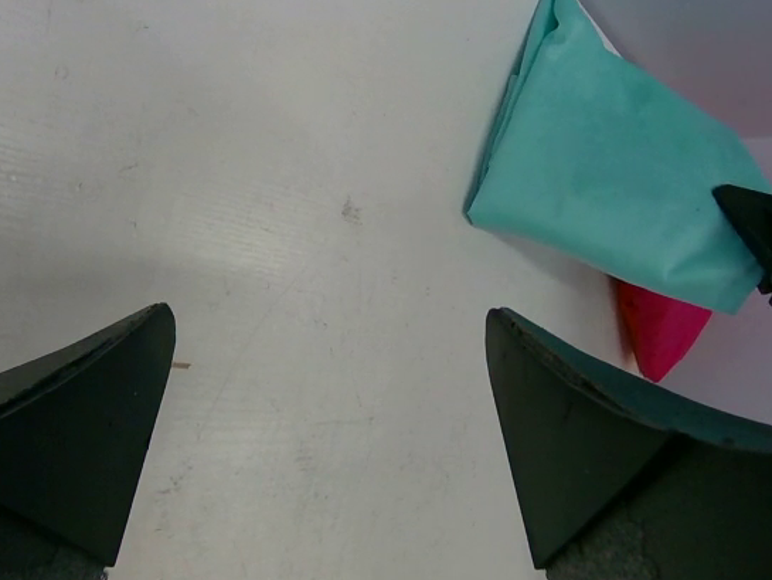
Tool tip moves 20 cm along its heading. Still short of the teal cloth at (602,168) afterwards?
yes
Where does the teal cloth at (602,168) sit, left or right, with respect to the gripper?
I'd say right.
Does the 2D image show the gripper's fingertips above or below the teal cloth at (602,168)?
The gripper's fingertips appear below the teal cloth at (602,168) in the 2D image.
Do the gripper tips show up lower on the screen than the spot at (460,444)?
No.
